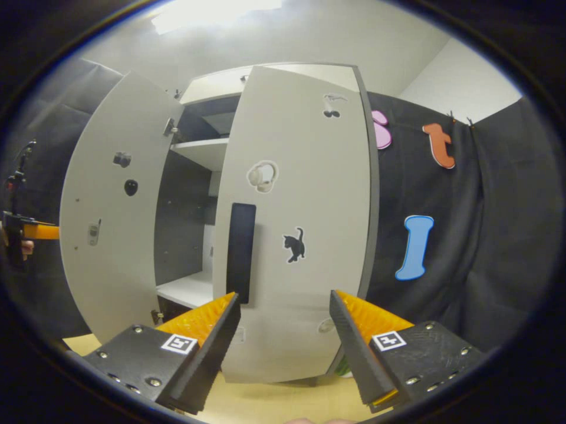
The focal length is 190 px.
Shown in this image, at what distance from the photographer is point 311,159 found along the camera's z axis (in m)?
0.288

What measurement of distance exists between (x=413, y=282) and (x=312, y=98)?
2.849ft

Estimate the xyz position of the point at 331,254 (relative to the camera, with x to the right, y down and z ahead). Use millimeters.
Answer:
(80, 81, 300)

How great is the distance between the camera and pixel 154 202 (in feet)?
1.260

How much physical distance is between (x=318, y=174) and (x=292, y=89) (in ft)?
0.623

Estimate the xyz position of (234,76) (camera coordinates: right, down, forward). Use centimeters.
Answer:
(-14.1, -45.6, 41.0)

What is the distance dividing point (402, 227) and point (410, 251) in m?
0.126

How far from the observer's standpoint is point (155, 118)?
32.4 centimetres

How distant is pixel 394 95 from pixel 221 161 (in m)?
2.231

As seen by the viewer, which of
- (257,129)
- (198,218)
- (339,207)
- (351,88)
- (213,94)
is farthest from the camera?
(198,218)

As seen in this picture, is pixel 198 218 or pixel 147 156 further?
pixel 198 218

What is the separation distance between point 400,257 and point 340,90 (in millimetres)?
709

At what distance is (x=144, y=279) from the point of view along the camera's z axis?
1.128 ft

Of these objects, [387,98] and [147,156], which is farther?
[387,98]

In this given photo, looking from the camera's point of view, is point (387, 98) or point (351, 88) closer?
point (351, 88)

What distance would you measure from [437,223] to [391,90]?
1969 mm

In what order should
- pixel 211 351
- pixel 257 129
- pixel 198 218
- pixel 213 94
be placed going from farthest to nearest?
1. pixel 198 218
2. pixel 213 94
3. pixel 257 129
4. pixel 211 351

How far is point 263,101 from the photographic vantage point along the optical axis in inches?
10.24

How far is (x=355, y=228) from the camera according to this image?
31.1cm

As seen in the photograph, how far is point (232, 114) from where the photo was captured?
510 mm

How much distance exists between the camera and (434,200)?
0.628 meters

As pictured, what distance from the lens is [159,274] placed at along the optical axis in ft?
1.376

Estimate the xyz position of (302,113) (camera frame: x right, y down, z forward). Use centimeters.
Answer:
(3.4, -19.2, 28.1)
